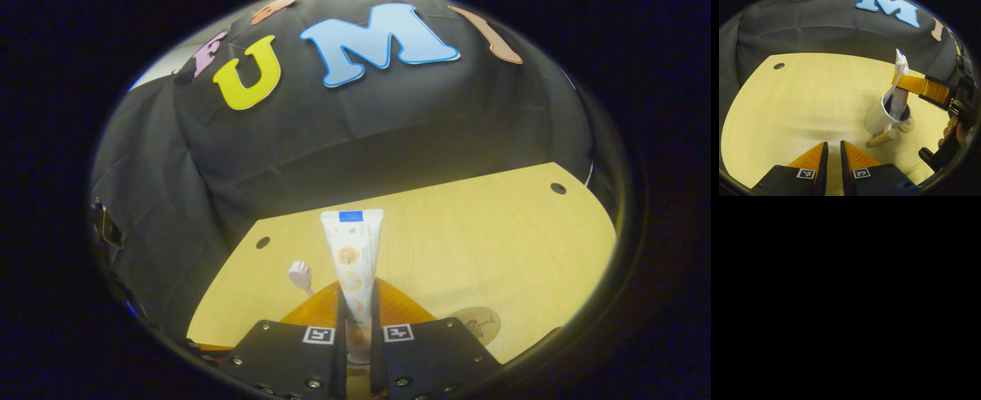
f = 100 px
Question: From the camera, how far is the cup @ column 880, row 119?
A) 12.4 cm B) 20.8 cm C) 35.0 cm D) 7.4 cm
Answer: B) 20.8 cm

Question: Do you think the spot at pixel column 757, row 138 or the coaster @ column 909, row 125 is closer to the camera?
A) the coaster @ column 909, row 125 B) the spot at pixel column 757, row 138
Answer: B) the spot at pixel column 757, row 138

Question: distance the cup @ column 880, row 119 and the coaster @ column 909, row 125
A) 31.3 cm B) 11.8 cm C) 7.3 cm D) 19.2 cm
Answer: D) 19.2 cm

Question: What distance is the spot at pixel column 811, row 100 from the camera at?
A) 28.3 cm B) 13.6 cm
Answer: A) 28.3 cm

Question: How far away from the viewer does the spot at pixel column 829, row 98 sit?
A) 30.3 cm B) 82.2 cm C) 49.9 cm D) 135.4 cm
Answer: A) 30.3 cm

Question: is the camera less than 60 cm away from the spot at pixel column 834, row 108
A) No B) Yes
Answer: B) Yes

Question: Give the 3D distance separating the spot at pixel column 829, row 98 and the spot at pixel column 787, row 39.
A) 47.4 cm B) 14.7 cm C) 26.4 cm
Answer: A) 47.4 cm

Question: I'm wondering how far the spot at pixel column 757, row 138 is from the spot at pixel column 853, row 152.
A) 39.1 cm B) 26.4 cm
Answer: B) 26.4 cm

